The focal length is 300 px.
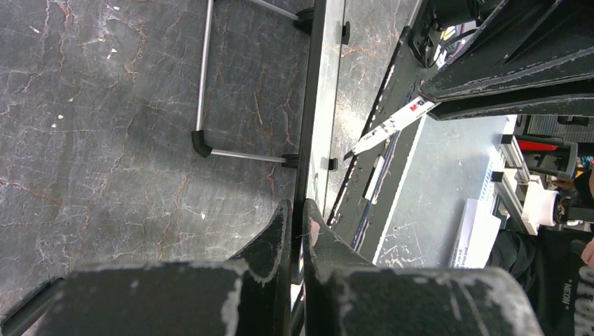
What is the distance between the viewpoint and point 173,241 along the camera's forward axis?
265 millimetres

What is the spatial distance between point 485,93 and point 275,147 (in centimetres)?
21.7

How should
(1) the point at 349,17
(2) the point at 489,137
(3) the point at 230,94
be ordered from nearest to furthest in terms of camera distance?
(3) the point at 230,94, (1) the point at 349,17, (2) the point at 489,137

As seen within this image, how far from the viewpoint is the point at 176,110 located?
0.257 m

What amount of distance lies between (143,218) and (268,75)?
7.16 inches

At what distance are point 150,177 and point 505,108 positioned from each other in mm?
250

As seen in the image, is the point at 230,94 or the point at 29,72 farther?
the point at 230,94

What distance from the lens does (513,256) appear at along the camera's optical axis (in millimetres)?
1027

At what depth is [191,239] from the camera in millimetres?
276

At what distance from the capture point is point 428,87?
0.163 meters

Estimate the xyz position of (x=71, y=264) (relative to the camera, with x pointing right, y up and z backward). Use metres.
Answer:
(-0.167, -0.070, -0.218)

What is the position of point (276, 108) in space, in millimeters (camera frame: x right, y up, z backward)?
(-27, 65, -325)

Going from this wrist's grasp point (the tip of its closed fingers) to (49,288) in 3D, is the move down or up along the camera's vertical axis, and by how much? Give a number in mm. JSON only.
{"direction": "down", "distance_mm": 66}

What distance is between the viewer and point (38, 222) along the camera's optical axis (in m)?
0.204

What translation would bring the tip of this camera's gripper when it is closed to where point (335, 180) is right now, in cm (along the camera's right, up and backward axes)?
(4.5, 0.4, -24.6)

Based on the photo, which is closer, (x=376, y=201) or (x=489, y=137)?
(x=376, y=201)

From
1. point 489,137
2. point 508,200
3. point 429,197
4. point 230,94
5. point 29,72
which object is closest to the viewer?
point 29,72

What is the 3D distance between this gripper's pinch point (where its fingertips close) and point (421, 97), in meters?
0.091

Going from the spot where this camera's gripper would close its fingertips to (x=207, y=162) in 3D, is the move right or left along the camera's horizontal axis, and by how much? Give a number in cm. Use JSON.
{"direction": "left", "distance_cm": 8.5}

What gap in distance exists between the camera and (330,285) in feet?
0.109

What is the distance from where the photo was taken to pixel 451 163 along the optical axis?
2.032 feet

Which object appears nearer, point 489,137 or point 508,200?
point 489,137

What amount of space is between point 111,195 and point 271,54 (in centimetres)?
20.0

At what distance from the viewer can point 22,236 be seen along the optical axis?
7.86 inches

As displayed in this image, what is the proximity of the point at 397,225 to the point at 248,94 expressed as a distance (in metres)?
0.336

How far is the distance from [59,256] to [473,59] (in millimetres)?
294

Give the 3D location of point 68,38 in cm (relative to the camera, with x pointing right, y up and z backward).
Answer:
(-16.1, 9.0, -20.6)
